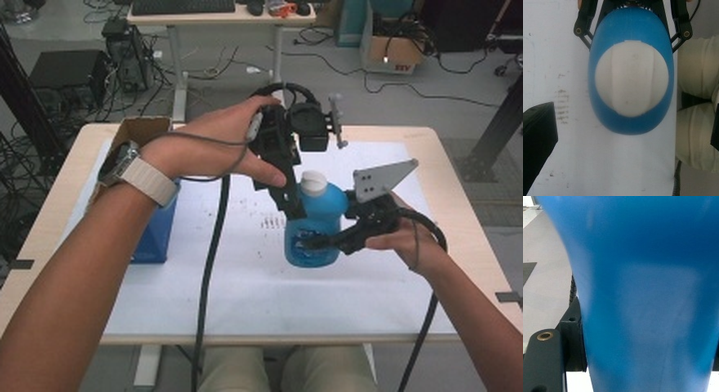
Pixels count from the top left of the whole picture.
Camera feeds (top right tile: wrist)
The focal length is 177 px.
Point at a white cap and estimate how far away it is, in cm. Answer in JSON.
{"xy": [631, 80], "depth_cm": 7.7}
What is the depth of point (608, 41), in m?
0.10
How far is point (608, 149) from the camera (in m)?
0.37
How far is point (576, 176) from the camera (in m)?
0.38
